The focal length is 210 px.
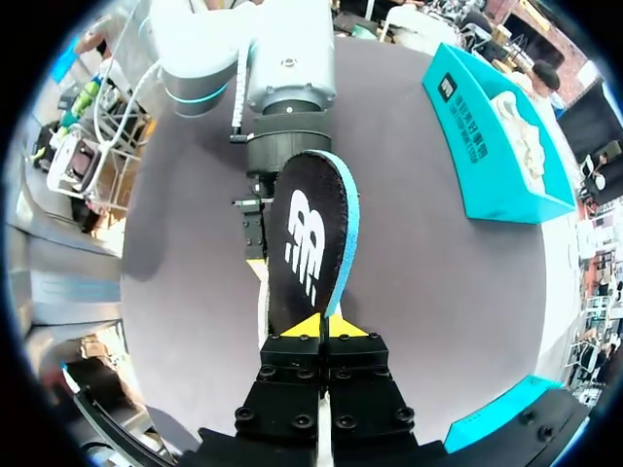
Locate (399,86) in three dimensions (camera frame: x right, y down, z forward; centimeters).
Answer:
(16.8, -34.8, 34.7)

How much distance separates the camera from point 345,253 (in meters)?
0.090

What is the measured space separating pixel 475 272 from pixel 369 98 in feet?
1.242

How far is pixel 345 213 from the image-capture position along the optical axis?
8.7cm

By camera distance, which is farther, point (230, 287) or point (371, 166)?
point (371, 166)

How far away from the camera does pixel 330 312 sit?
0.348 ft

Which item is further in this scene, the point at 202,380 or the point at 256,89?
the point at 202,380

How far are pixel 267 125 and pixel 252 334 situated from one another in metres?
0.252

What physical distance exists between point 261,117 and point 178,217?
224mm

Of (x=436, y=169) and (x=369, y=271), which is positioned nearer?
(x=369, y=271)

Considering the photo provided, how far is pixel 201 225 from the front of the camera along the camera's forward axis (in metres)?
0.269

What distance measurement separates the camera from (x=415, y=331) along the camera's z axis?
0.257 m

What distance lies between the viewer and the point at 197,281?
0.832 ft

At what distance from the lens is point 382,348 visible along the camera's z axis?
0.076 metres

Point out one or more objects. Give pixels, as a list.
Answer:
- insole (311, 234)

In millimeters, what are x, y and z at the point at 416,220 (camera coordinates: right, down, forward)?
(137, -29, 287)

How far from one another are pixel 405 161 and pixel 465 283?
22.5 centimetres

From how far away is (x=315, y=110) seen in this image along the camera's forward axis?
0.561 ft
